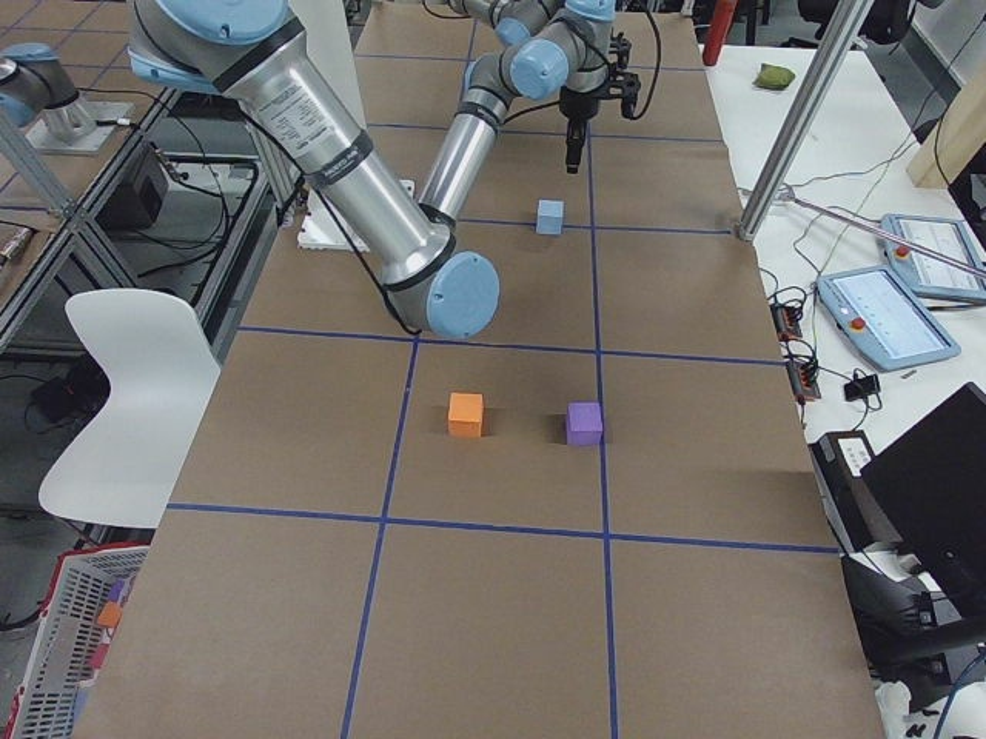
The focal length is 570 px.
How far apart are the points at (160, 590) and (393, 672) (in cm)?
41.8
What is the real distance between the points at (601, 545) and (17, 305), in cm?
147.2
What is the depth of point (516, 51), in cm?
83.6
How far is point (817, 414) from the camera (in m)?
1.261
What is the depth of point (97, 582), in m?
1.686
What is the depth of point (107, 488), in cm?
145.4
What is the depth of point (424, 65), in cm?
190.8
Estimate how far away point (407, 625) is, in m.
0.921
